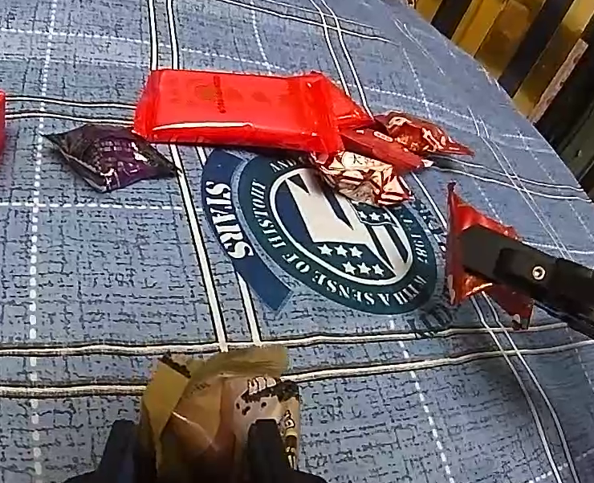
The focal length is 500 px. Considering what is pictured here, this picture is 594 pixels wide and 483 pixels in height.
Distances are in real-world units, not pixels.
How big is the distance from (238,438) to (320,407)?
78 mm

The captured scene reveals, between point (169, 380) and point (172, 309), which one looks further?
point (172, 309)

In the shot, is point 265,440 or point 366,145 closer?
point 265,440

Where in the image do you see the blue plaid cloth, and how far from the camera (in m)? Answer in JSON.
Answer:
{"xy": [72, 230], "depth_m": 0.188}

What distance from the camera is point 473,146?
1.396 feet

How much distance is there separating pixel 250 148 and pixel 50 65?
0.13 m

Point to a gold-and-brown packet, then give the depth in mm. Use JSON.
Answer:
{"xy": [217, 415], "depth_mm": 108}

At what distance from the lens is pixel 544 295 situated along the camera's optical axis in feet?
0.56

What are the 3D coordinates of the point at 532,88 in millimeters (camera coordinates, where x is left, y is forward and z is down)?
(-873, 1600, -564)

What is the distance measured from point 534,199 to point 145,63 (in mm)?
342

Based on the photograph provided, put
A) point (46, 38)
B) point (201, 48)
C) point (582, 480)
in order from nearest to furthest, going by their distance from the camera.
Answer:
1. point (582, 480)
2. point (46, 38)
3. point (201, 48)

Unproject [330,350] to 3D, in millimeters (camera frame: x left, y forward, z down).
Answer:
(-14, 200, 44)

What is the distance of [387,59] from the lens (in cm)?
43.1

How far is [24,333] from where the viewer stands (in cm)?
14.9

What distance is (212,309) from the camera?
7.49 inches

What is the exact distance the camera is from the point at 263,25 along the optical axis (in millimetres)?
379

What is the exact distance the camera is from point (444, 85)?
470 millimetres

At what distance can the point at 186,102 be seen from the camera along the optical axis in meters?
0.26

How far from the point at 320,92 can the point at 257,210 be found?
0.10 m
